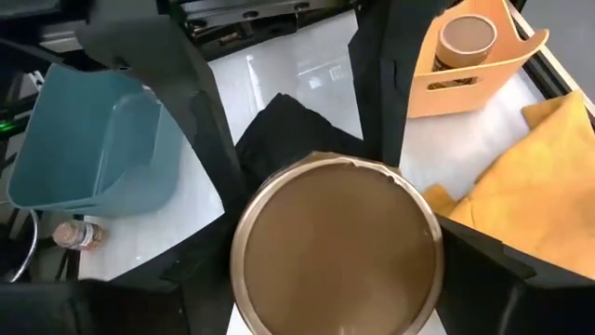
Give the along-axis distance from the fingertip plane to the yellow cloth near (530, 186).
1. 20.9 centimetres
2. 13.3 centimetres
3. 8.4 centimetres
1. 20.9 centimetres
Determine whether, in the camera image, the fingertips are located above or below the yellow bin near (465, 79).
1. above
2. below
2. below
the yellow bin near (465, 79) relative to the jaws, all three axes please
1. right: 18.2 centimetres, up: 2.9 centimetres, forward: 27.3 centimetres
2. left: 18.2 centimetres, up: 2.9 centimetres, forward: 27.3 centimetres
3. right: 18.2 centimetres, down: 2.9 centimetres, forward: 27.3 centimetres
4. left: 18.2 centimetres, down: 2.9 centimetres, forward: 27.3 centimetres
1. right: 18.2 centimetres, up: 2.9 centimetres, forward: 27.3 centimetres
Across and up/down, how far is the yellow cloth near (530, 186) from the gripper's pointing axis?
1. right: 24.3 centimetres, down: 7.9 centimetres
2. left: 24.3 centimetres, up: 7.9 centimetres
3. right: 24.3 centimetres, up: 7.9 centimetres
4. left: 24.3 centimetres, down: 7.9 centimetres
1. right: 24.3 centimetres, down: 7.9 centimetres
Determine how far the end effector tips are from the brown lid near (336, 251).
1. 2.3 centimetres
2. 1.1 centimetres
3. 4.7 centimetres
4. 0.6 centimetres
1. 2.3 centimetres
